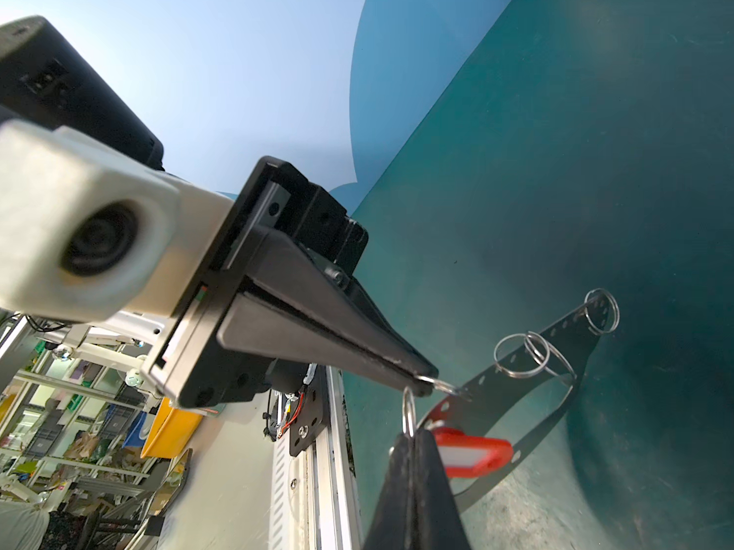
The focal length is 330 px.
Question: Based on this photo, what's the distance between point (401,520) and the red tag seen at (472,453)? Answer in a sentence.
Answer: The distance separating point (401,520) and the red tag seen at (472,453) is roughly 39 millimeters.

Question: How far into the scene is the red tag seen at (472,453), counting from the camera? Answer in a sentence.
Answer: Along the camera's viewing axis, the red tag seen at (472,453) is 97 millimeters out.

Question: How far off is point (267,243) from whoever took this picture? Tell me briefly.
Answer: Judging by eye, point (267,243) is 136 millimeters from the camera.

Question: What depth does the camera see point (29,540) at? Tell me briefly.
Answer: The z-distance from the camera to point (29,540) is 2110 millimeters.

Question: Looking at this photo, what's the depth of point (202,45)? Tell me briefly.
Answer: The camera sees point (202,45) at a depth of 565 millimeters.

